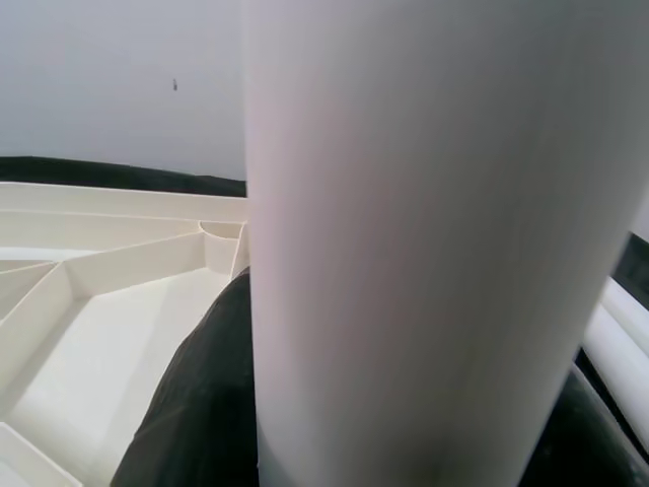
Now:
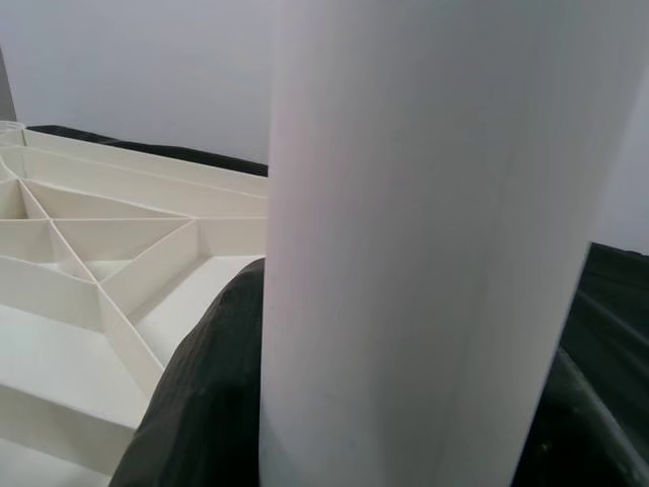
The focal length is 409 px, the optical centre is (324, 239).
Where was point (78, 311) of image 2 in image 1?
out of view
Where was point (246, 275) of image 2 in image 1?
on the gripper
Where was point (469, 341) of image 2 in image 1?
out of view
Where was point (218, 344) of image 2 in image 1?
on the gripper
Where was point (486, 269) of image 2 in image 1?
out of view
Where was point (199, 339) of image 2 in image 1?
on the gripper
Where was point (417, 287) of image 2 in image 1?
out of view
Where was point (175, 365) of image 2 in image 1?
on the gripper
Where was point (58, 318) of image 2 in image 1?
out of view
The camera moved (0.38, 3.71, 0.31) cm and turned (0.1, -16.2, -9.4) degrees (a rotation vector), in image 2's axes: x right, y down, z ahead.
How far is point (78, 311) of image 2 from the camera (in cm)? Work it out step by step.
Same point in image 1: out of view, so can't triangulate
Estimated depth: about 26.5 cm
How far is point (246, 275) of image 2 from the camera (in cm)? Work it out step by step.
Same point in image 1: it moves with the camera, so can't triangulate
Estimated depth: about 7.3 cm
